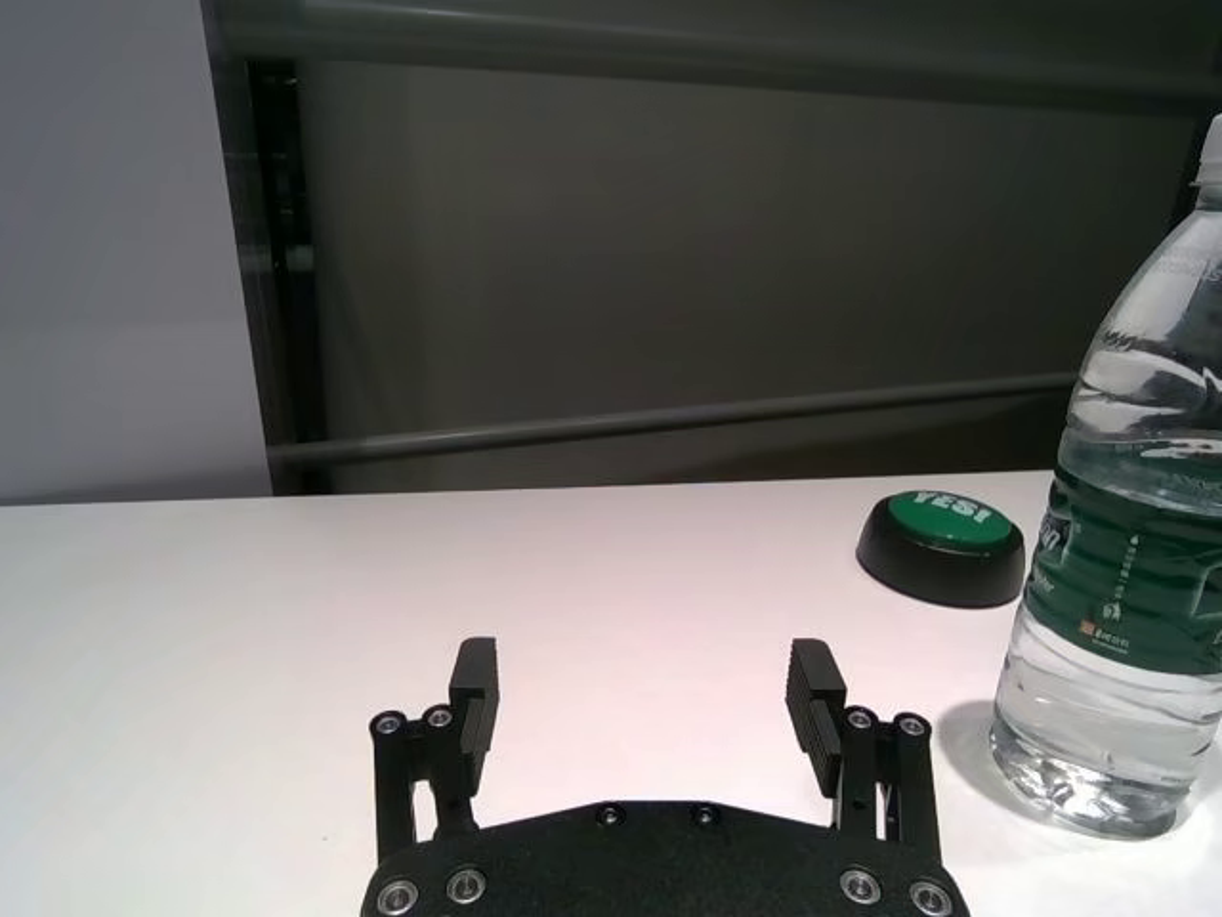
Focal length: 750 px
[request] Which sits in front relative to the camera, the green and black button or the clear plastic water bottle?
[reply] The clear plastic water bottle
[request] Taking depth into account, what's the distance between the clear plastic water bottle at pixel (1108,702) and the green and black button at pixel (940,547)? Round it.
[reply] Approximately 0.14 meters
